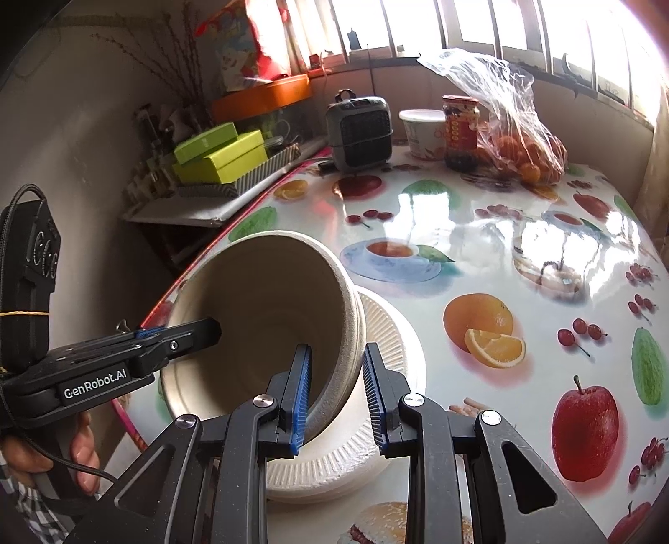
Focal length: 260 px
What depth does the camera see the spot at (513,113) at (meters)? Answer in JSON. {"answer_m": 0.304}
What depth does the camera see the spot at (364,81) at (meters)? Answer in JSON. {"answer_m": 0.547}
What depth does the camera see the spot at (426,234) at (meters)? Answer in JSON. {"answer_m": 0.282}
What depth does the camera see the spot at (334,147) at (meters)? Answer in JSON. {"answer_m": 0.396}
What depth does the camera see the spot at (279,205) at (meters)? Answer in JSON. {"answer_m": 0.405}
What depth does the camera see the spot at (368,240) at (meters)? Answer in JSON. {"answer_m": 0.295}
